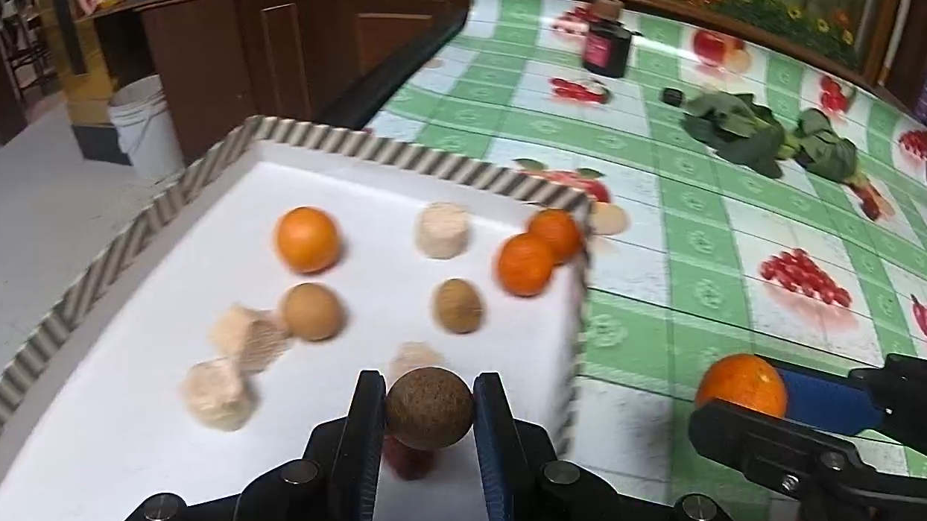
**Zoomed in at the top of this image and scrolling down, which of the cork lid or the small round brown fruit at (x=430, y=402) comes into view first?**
The cork lid

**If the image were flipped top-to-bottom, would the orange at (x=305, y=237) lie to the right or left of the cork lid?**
Left

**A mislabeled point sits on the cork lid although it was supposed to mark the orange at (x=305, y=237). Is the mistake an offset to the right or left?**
Right

